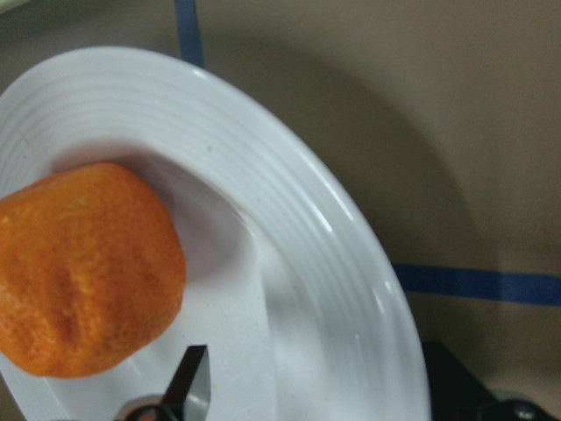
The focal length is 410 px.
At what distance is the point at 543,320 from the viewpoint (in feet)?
0.394

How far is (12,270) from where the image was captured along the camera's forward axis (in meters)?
0.117

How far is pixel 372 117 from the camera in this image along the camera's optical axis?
12.8 centimetres

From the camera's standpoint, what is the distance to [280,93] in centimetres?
14.0

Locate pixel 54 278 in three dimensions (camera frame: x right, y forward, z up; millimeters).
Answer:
(-68, 119, -21)

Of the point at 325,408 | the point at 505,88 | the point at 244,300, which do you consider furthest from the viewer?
the point at 244,300

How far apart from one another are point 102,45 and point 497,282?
0.576ft

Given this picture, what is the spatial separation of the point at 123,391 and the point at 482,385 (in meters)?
0.170

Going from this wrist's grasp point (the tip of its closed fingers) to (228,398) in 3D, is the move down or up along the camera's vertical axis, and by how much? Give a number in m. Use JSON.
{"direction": "down", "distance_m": 0.025}

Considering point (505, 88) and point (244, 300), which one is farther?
point (244, 300)

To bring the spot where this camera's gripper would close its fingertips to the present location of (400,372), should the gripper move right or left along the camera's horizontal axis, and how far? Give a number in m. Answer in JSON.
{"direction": "right", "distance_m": 0.022}

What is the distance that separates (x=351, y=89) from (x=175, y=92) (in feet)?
0.181

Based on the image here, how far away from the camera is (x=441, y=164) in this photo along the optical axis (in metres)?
0.122

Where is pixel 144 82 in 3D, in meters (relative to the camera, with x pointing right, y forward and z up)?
(-0.046, 0.131, 0.040)

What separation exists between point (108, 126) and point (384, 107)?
9.7 centimetres

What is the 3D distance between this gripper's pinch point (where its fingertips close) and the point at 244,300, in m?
0.036

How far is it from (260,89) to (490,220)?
0.086m

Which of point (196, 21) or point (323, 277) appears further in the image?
point (196, 21)

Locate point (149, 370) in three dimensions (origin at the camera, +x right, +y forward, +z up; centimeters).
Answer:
(-6.8, 20.1, -8.1)

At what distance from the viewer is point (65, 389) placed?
8.21 inches

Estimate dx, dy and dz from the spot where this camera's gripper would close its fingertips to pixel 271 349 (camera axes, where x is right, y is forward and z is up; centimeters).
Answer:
(-1.7, 0.4, 0.3)

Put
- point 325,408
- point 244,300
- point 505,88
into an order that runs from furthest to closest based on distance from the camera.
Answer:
1. point 244,300
2. point 325,408
3. point 505,88

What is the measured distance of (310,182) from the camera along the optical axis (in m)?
0.112

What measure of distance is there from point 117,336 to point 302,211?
0.070 metres

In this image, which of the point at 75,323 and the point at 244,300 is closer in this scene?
the point at 75,323

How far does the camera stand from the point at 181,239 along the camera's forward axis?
0.174 m

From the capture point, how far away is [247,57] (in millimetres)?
142
